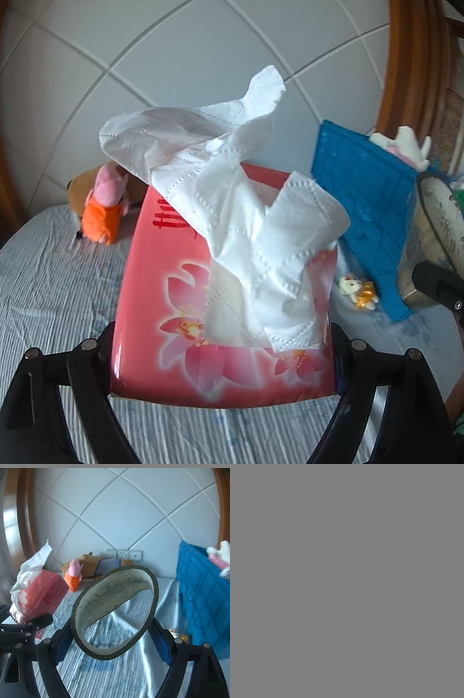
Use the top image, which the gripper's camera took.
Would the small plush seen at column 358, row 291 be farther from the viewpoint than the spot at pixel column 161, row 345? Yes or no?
Yes

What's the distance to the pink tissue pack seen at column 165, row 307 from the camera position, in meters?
0.072 m

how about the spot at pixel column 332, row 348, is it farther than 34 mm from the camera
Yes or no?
Yes

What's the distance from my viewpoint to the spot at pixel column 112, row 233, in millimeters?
498 mm

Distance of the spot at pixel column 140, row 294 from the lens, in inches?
2.9 in

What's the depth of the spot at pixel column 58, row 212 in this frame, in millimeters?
586 mm

